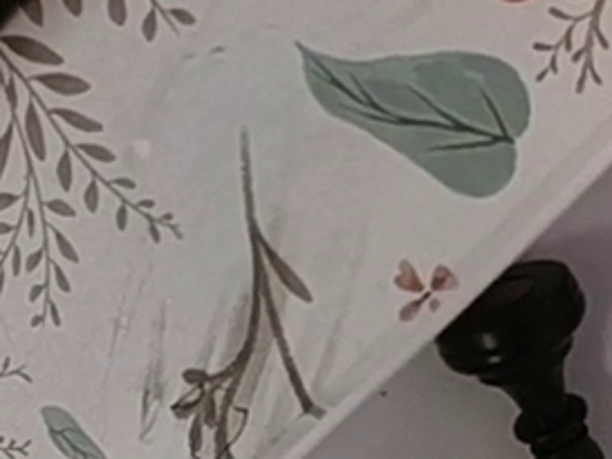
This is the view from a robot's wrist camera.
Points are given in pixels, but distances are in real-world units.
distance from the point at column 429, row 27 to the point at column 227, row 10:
3.0 cm
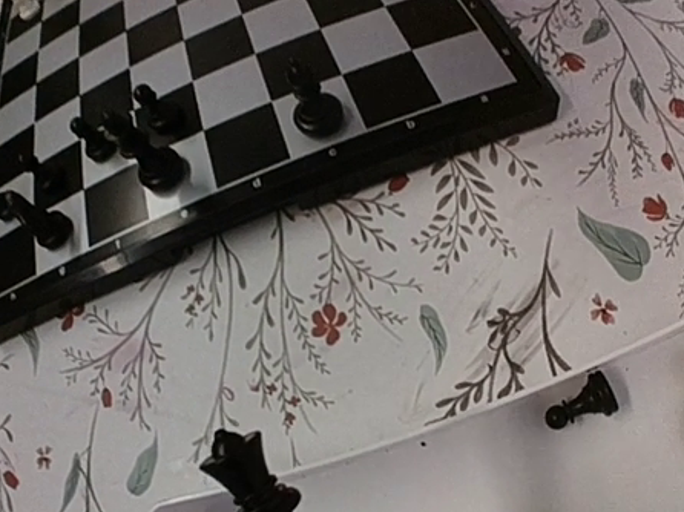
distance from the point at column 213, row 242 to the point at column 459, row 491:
13.6 cm
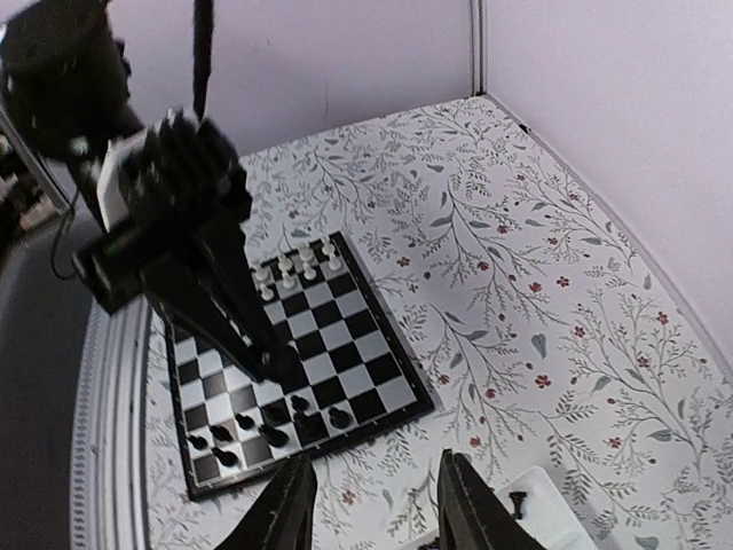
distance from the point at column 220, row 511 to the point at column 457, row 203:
51.6 cm
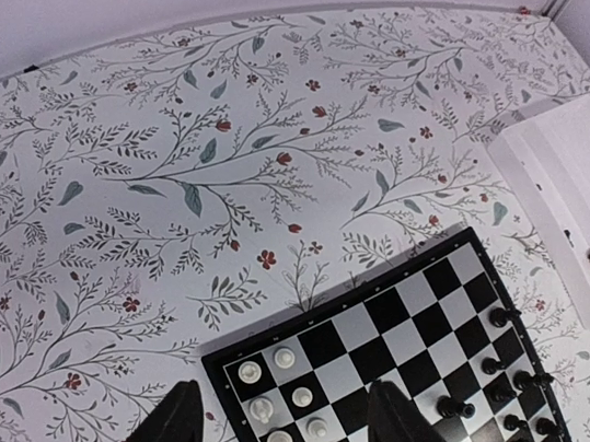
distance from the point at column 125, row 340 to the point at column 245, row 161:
20.4 cm
